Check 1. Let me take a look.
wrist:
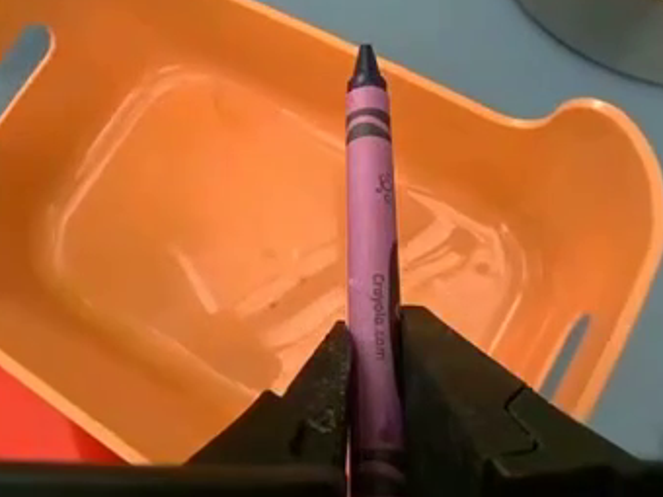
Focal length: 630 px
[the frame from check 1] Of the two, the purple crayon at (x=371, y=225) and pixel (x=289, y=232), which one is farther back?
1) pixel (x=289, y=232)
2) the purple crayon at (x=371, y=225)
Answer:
1
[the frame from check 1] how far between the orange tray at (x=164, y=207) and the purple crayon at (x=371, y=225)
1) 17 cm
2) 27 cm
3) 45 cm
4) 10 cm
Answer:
4
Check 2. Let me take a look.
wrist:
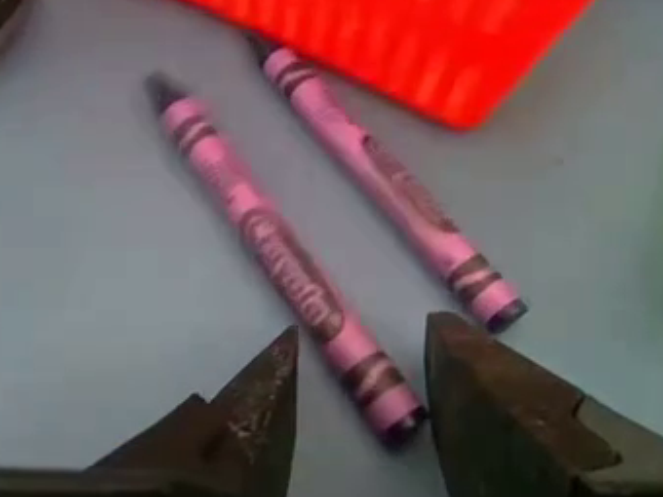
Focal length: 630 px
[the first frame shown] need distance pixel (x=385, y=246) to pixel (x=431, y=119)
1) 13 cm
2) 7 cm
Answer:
2
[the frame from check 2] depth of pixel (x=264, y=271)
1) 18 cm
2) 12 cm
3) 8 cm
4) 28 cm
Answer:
2
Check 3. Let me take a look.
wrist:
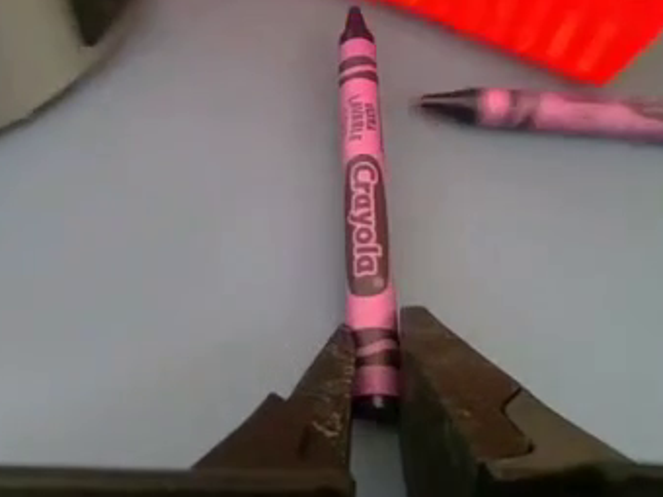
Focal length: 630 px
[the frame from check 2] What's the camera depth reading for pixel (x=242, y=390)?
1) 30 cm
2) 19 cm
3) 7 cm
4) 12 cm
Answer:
3
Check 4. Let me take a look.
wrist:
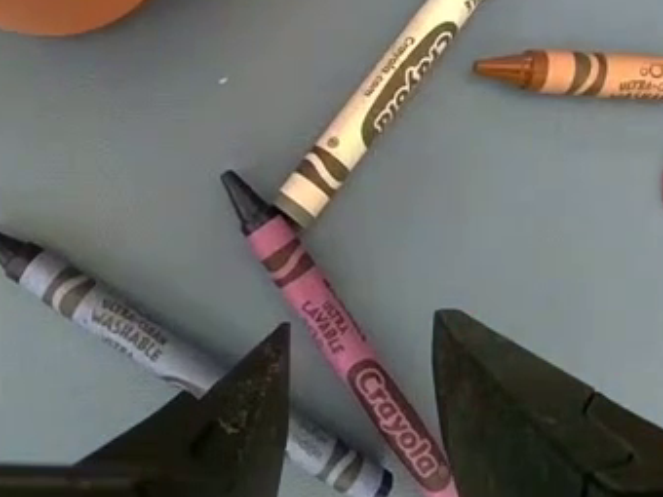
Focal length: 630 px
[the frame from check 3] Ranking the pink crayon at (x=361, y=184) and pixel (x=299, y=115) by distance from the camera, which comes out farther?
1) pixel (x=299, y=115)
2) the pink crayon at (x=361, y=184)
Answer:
1
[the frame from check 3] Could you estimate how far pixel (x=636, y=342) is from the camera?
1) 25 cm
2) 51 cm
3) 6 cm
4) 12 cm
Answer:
4
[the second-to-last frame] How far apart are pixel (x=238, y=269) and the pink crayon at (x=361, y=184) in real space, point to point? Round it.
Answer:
3 cm
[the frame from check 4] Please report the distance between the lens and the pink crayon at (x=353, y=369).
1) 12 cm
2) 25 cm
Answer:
1
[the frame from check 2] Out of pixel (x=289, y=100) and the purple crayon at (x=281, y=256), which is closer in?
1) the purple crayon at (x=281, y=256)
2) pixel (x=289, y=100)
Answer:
1
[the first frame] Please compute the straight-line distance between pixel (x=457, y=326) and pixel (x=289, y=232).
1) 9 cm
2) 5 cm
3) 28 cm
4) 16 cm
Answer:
2
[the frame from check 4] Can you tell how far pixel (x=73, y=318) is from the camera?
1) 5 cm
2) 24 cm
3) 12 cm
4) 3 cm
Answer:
3
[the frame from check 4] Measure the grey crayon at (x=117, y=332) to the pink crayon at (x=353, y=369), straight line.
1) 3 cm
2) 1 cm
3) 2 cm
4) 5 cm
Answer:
4
